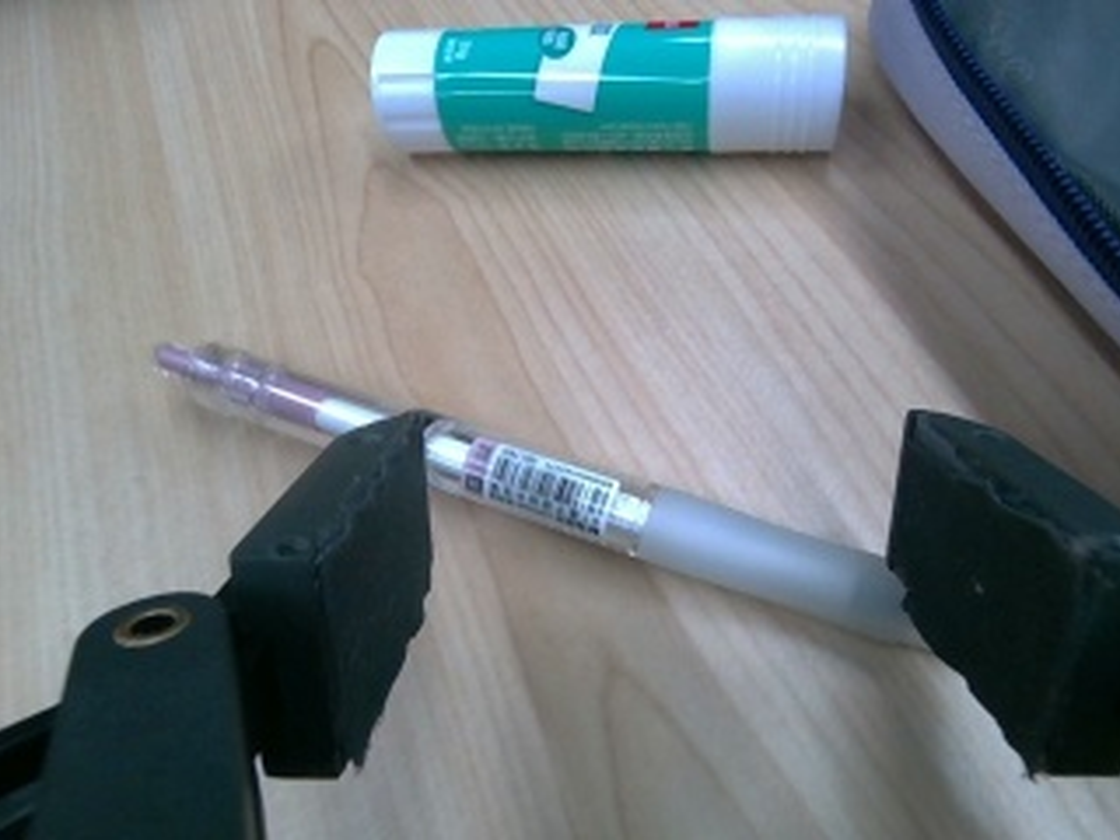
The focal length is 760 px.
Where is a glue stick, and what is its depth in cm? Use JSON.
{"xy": [610, 85], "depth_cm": 15.0}
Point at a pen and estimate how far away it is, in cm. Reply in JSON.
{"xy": [561, 495], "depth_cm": 11.8}
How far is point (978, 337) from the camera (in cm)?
13.3
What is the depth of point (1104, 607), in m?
0.063
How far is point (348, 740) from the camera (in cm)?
6.9
